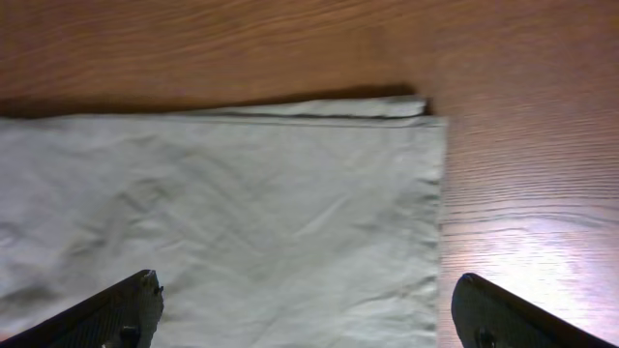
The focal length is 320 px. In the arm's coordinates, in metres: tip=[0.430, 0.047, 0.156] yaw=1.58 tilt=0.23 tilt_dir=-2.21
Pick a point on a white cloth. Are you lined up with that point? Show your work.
White cloth: at (269, 203)
Where the gripper would land: (346, 157)
Offset right in the picture: about -0.067 m
Offset up in the picture: about -0.045 m
Picture right, in the arm's axes = (cos(yaw), sin(yaw)) = (cos(1.58), sin(1.58)) = (-0.009, 1.000)
Picture up, in the arm's axes = (-sin(yaw), cos(yaw)) = (-1.000, -0.009)
Move = offset right * picture right + offset up * picture up = -0.067 * (-0.009, 1.000) + (-0.045) * (-1.000, -0.009) = (0.046, -0.067) m
Target = tip + move = (0.430, 0.047) + (0.046, -0.067) = (0.476, -0.020) m
Distance to move = sqrt(0.046^2 + (-0.067)^2) = 0.081 m
Lined up (within 0.02 m)? 0.081 >= 0.02, so no
